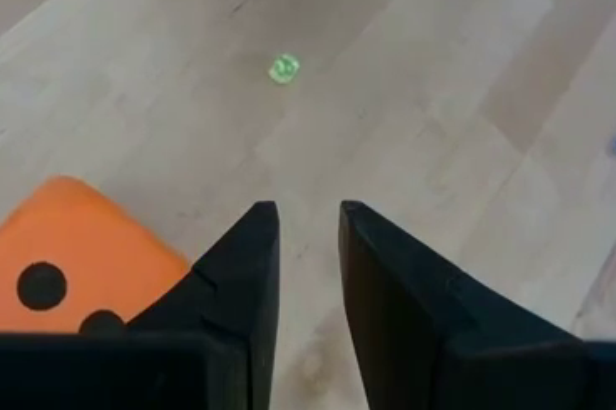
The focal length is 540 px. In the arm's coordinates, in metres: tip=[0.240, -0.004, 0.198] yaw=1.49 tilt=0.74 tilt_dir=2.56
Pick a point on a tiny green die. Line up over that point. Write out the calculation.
Tiny green die: at (287, 64)
Going straight down, the gripper lands at: (165, 256)
Gap right in the image ≈ 0.085 m
Gap up in the image ≈ 0.118 m
Image right, in the arm's axes = (cos(yaw), sin(yaw)) = (cos(1.49), sin(1.49)) = (0.081, 0.997)
Image up, in the arm's axes = (-sin(yaw), cos(yaw)) = (-0.997, 0.081)
Move = gap right · image right + gap up · image up = 0.085 · (0.081, 0.997) + 0.118 · (-0.997, 0.081) = (-0.111, 0.094) m
Goal = tip + move = (0.240, -0.004) + (-0.111, 0.094) = (0.129, 0.090) m
Length of the move = √((-0.111)² + 0.094²) = 0.145 m
Lined up before the move (within 0.02 m)? 0.145 ≥ 0.02, so no
